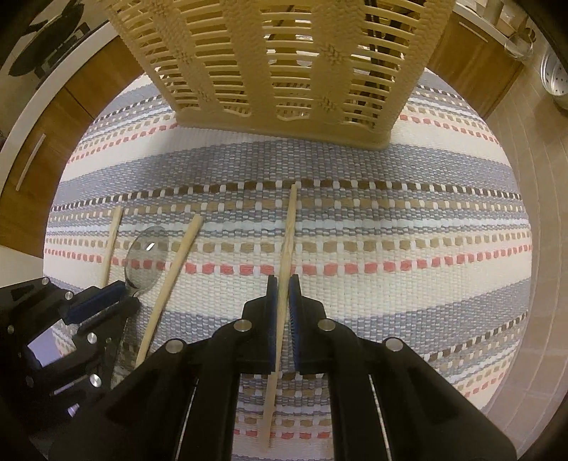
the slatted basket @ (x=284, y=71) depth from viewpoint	0.098 metres
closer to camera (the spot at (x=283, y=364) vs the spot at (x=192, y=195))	The spot at (x=283, y=364)
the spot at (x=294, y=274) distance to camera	0.125 metres
